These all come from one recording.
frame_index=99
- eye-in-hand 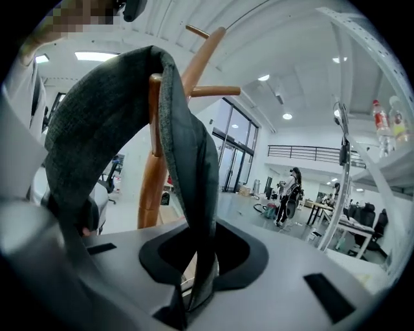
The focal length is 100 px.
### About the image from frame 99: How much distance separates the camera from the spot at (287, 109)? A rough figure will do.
307 cm

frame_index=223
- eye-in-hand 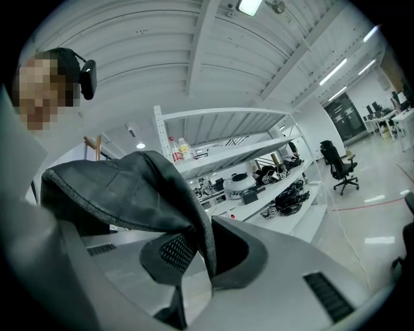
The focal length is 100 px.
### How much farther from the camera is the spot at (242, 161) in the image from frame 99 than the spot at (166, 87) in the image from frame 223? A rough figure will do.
380 cm

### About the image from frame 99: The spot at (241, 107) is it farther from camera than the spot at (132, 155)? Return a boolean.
true

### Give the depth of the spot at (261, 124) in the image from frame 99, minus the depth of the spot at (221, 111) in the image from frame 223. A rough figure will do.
365 cm

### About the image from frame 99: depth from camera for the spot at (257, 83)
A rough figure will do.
262 cm

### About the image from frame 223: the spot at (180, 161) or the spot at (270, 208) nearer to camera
the spot at (180, 161)

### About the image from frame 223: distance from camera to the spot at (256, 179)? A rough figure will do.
112 cm

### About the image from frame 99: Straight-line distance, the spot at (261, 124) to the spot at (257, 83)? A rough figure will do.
221 cm

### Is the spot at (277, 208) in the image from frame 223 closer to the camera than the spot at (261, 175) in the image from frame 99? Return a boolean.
true

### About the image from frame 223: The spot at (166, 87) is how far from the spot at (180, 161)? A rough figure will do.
119 cm

